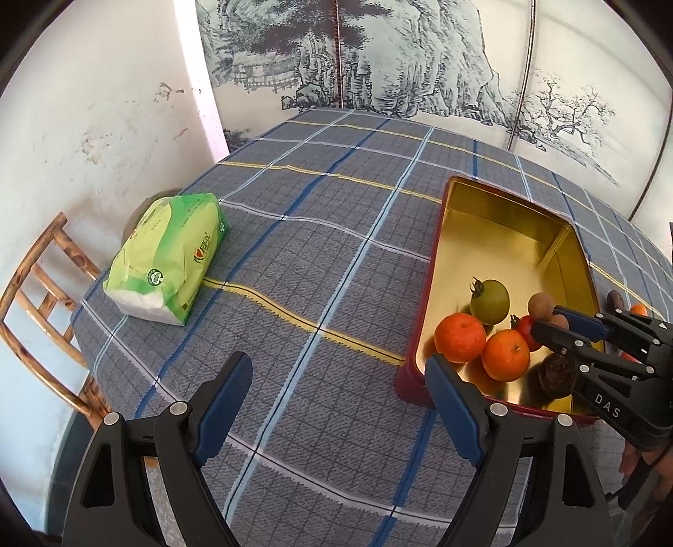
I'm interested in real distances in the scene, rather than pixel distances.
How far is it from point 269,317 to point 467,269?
19.3cm

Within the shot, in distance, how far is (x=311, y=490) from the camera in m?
0.13

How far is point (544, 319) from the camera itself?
0.514 feet

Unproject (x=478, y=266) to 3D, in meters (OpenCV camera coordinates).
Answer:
(0.145, -0.019, 0.237)

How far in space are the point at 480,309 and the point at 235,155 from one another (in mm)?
462

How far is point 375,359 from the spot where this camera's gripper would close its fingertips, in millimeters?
68

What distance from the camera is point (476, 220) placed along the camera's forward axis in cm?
27.8

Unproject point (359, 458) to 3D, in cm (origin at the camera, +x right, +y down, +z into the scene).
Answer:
(1.4, 11.5, 14.4)

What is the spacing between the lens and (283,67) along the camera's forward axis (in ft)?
1.80

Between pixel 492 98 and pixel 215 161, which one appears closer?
pixel 492 98

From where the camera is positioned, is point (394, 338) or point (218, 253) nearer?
point (394, 338)

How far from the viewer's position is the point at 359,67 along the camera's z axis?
1.666ft

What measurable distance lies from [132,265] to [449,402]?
25.2 cm

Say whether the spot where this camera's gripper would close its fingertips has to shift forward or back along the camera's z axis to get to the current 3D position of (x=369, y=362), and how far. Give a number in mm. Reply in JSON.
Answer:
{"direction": "forward", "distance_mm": 56}

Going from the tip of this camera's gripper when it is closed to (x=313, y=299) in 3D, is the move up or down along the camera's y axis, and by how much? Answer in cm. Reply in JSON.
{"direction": "up", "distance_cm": 2.3}

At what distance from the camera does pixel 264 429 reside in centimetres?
15.7

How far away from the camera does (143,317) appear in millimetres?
201

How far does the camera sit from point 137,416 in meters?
0.14

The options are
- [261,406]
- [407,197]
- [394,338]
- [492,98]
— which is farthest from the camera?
[492,98]

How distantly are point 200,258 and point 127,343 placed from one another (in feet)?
0.40

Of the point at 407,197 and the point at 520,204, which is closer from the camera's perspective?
the point at 520,204

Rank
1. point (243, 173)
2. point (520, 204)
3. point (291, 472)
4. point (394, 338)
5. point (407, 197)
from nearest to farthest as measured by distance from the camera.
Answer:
point (291, 472)
point (394, 338)
point (520, 204)
point (407, 197)
point (243, 173)

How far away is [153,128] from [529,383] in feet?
3.59

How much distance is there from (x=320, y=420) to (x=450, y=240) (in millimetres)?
219

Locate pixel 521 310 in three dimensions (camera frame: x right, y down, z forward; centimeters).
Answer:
(17.9, 2.4, 20.5)

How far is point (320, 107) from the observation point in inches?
22.61

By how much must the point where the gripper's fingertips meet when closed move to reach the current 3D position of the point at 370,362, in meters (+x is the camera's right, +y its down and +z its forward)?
(0.025, 0.023, 0.056)
